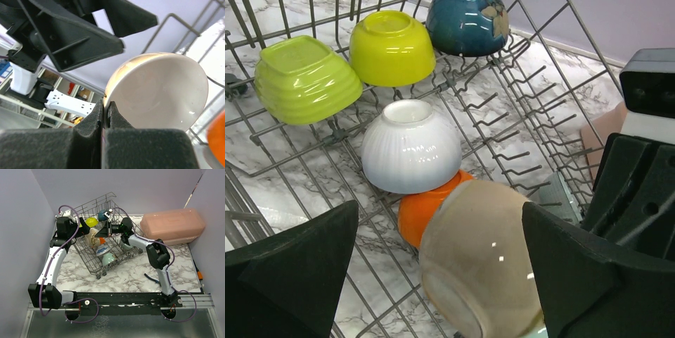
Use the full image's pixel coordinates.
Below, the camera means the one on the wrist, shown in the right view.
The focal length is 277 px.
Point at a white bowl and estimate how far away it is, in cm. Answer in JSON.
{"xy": [410, 145], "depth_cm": 27.4}
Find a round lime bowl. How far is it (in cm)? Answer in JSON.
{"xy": [392, 48], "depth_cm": 31.4}
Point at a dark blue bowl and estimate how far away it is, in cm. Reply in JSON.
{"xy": [467, 25], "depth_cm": 35.4}
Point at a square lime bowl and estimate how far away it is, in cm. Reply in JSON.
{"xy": [305, 77], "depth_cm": 27.1}
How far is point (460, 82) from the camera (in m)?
0.484
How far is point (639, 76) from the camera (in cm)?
18.4
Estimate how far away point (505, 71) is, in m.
0.533
